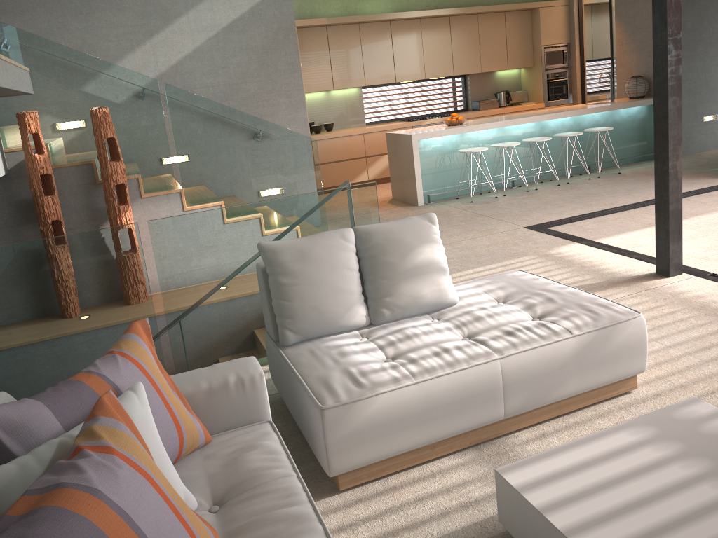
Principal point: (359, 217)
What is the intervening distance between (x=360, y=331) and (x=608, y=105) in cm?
686

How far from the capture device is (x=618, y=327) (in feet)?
9.12

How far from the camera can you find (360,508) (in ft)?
7.69

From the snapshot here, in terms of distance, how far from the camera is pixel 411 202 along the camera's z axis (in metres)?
7.92

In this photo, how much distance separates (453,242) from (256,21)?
3205 millimetres

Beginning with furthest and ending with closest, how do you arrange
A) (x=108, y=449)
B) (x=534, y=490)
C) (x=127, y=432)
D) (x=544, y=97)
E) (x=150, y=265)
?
(x=544, y=97) > (x=150, y=265) > (x=534, y=490) > (x=127, y=432) > (x=108, y=449)

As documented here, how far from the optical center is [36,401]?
5.45ft

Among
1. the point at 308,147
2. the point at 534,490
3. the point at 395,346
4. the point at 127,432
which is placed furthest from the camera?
the point at 308,147

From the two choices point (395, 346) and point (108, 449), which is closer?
point (108, 449)

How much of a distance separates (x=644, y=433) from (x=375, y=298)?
1.33 meters

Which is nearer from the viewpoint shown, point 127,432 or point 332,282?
point 127,432

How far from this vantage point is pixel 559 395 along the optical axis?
2.71 meters

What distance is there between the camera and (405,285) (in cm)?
307

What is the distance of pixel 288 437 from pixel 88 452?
1.61m

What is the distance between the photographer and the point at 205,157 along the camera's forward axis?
544 cm

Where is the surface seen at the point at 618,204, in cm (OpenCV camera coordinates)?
(279, -14, 666)

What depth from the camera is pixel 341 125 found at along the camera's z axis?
1002 centimetres

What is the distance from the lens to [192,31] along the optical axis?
6.49 meters

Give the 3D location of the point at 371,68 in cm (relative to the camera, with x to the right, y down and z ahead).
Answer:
(19, -232, 964)

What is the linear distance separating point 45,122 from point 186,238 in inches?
93.4

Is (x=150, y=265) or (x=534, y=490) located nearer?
(x=534, y=490)

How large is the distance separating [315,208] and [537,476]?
79.9 inches

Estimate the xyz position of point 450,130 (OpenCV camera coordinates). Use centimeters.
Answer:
(115, -108, 776)
